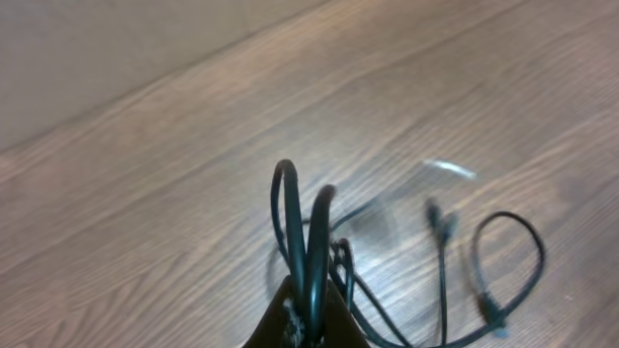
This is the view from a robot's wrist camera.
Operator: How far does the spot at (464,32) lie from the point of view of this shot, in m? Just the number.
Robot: 0.493
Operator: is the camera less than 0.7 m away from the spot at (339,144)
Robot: yes
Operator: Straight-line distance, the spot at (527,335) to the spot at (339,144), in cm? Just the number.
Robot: 29.3
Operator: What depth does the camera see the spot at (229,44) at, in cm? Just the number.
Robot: 50.4
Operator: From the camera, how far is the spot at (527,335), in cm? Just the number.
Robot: 32.6
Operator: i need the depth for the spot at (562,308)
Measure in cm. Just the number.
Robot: 33.4
